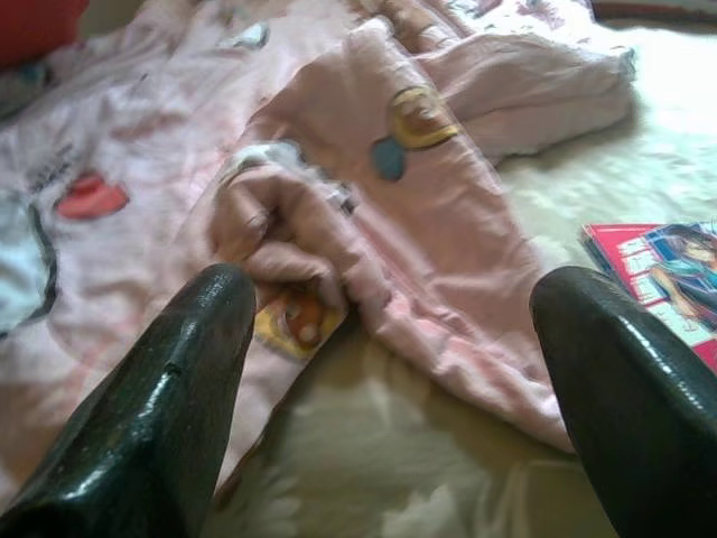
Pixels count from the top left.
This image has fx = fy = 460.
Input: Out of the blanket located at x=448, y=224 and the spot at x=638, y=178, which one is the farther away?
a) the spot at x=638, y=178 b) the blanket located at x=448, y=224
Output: a) the spot at x=638, y=178
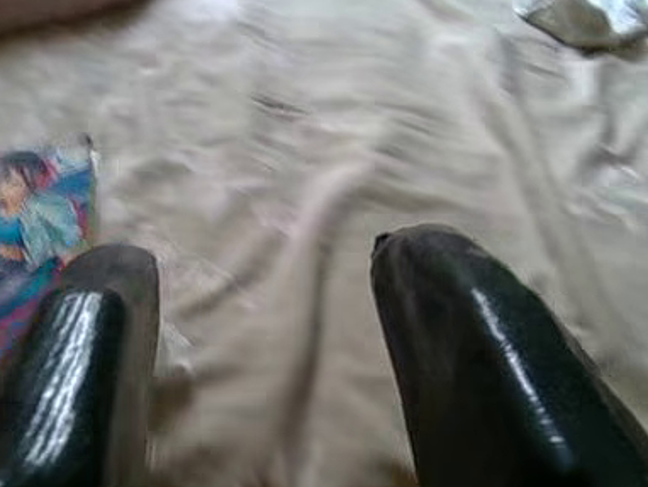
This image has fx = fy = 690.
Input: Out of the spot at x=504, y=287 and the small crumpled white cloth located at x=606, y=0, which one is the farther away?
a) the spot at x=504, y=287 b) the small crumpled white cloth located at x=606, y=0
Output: b) the small crumpled white cloth located at x=606, y=0
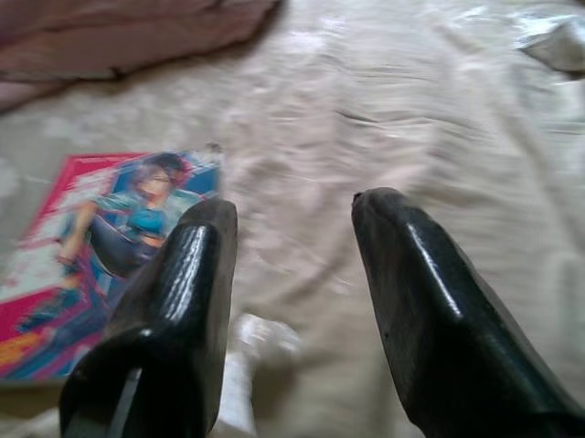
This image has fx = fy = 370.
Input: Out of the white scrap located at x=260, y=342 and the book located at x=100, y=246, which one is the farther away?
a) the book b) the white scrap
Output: a) the book
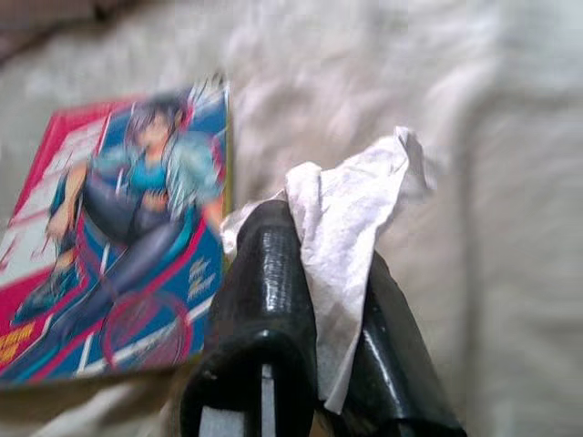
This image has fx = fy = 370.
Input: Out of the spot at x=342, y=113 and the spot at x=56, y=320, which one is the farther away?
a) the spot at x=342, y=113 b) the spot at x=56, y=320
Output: a) the spot at x=342, y=113
